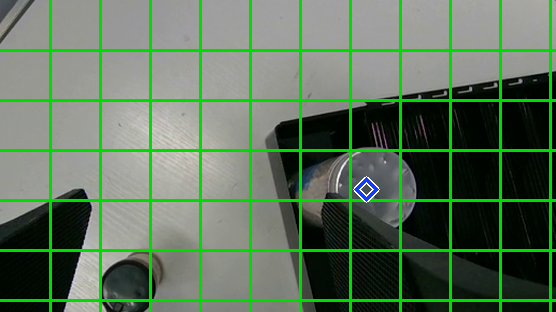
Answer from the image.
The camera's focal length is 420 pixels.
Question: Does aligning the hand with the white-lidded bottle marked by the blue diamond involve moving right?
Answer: Yes.

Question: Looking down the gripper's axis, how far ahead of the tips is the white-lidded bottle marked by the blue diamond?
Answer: 3.0 inches.

